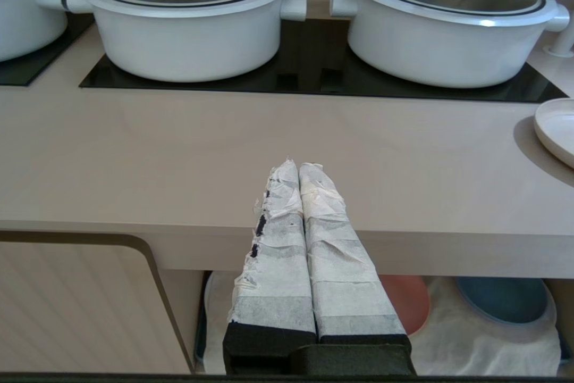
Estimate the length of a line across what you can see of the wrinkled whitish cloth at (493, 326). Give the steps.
Real span ≈ 27.5 cm
Edges: (424, 326), (555, 327)
Apparent span = √((555 - 424)² + (327 - 326)²) = 131 px
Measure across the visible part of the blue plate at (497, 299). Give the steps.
Real span ≈ 18.0 cm
Edges: (465, 299), (547, 301)
Apparent span = √((547 - 465)² + (301 - 299)²) = 82 px
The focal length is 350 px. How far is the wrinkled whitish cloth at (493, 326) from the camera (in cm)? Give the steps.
Distance from the camera = focal length × real span / apparent span = 350 × 27.5 / 131 = 73.5 cm
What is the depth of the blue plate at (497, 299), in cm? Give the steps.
Distance from the camera = focal length × real span / apparent span = 350 × 18.0 / 82 = 76.8 cm
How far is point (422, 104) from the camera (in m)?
0.552
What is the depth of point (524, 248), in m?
0.385
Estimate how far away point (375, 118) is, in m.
0.518
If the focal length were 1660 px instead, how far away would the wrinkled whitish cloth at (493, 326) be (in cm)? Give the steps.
Distance from the camera = focal length × real span / apparent span = 1660 × 27.5 / 131 = 348.5 cm
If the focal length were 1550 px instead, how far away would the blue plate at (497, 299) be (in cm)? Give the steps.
Distance from the camera = focal length × real span / apparent span = 1550 × 18.0 / 82 = 340.2 cm
